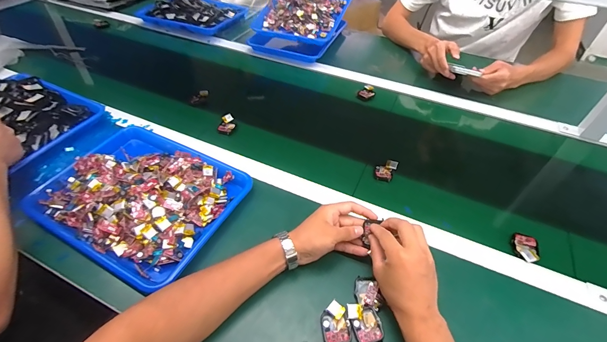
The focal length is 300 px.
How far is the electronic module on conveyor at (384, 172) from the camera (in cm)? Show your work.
Opposite edges: (374, 168), (397, 168)
True span ≈ 4.7 cm
Span in pixels = 397 - 374 = 23 px
Depth = focal length · true span / span in pixels = 300 · 4.7 / 23 = 61.3 cm
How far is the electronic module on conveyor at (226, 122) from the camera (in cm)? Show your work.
Opposite edges: (230, 113), (222, 133)
True span ≈ 5.2 cm
Span in pixels = √((230 - 222)² + (133 - 113)²) = 22 px
Depth = focal length · true span / span in pixels = 300 · 5.2 / 22 = 70.9 cm
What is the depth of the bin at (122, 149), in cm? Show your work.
Opposite edges: (41, 184), (179, 276)
True span ≈ 29.1 cm
Span in pixels = √((179 - 41)² + (276 - 184)²) = 166 px
Depth = focal length · true span / span in pixels = 300 · 29.1 / 166 = 52.6 cm
